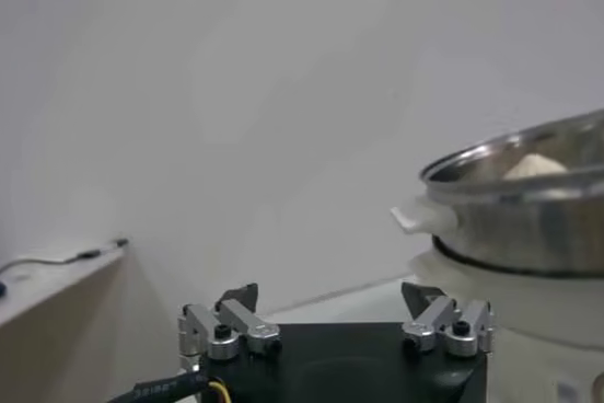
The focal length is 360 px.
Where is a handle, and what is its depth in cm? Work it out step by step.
Pixel: (421, 216)
Edges: (399, 226), (448, 207)
Size in pixels = √((448 - 399)² + (226 - 207)²) = 53 px
Actual size ≈ 4.5 cm
Depth = focal length · actual size / size in pixels = 360 · 4.5 / 53 = 30.6 cm
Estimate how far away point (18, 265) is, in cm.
63.2
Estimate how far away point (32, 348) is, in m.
0.682
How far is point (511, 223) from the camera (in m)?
0.256
